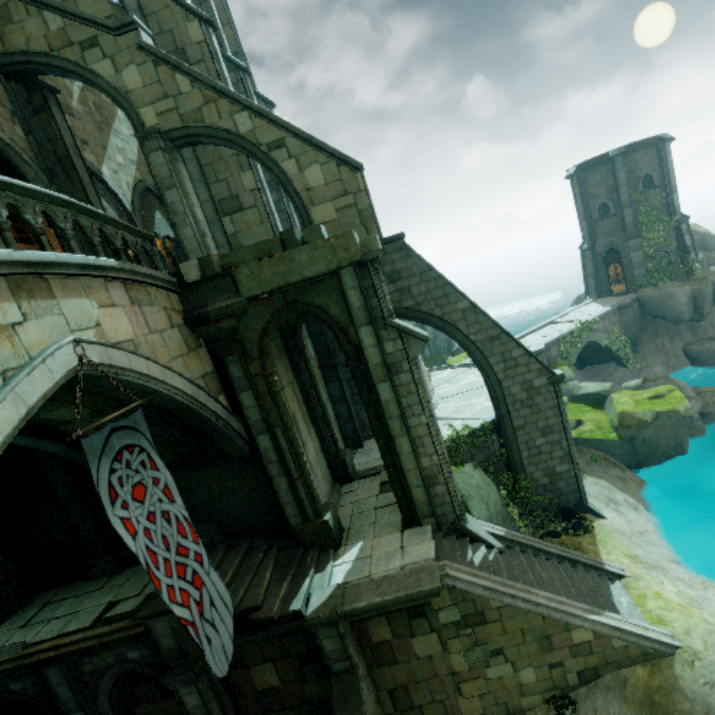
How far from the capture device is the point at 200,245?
50.0 feet

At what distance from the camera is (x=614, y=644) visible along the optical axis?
1001cm

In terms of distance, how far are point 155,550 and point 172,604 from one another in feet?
2.97

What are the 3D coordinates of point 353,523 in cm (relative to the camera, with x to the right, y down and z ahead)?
(-7, 493, 1358)

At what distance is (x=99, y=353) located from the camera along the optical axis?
319 inches

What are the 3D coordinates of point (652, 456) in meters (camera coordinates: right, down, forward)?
(12.82, 4.32, 18.97)

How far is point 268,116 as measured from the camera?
47.2ft

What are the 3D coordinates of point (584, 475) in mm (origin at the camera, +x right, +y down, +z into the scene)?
(9733, 5069, 18912)

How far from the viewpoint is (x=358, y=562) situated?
11563 millimetres

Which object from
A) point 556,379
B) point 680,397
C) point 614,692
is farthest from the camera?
point 680,397

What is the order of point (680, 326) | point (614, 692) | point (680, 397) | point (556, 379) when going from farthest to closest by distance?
point (680, 326) > point (680, 397) > point (556, 379) > point (614, 692)

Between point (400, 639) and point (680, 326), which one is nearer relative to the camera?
point (400, 639)

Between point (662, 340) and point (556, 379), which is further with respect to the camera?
point (662, 340)

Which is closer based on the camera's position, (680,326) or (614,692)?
(614,692)

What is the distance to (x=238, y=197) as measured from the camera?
753 inches

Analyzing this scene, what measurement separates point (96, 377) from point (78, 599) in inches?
309

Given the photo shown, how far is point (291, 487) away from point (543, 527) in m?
9.19

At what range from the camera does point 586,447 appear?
19890 mm

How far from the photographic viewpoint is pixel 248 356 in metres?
11.8

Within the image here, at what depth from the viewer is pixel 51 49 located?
14.7 m

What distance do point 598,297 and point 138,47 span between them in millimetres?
31900

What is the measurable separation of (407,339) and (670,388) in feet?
51.4

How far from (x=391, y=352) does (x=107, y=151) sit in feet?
51.5
